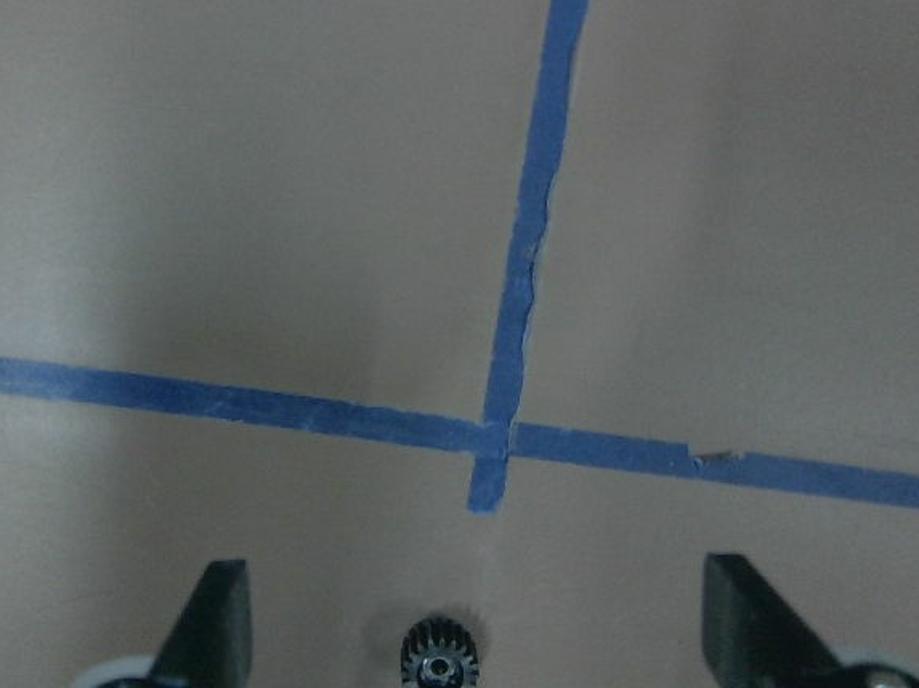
* **the small black toothed gear offset from the fingertips along pointing direction:** 4.2 centimeters
* **gripper line-up move for the small black toothed gear:** 0.6 centimeters left, 4.4 centimeters down
